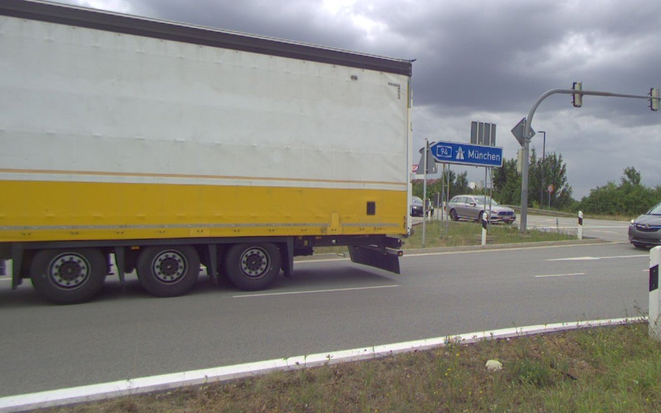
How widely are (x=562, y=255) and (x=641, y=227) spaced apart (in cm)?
446

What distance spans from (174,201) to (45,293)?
7.57 ft

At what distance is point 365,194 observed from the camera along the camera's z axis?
30.6 ft

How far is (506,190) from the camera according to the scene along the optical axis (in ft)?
175

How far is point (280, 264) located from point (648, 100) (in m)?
22.0

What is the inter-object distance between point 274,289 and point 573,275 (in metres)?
5.83

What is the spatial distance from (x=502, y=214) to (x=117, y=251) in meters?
21.2

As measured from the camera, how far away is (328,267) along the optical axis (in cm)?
1095

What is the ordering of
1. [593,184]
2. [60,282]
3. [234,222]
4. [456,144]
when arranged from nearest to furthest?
1. [234,222]
2. [60,282]
3. [456,144]
4. [593,184]

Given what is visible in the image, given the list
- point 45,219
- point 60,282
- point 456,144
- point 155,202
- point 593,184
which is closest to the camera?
point 45,219

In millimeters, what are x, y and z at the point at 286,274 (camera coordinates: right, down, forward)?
(-726, 1103, 8884)

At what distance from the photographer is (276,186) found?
344 inches

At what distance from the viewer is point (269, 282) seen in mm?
9020

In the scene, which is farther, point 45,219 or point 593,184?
point 593,184

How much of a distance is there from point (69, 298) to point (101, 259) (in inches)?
28.1

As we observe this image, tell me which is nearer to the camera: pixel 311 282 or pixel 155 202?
pixel 155 202

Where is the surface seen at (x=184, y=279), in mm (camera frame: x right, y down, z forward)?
(-2455, 1199, 9125)

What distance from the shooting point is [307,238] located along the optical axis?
8.93 metres

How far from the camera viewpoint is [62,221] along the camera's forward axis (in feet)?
25.4

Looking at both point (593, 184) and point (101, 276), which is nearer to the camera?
point (101, 276)

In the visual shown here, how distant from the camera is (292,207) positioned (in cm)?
883

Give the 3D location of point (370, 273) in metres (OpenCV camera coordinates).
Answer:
(0.81, 1.27, 10.08)

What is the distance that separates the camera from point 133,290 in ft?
26.1
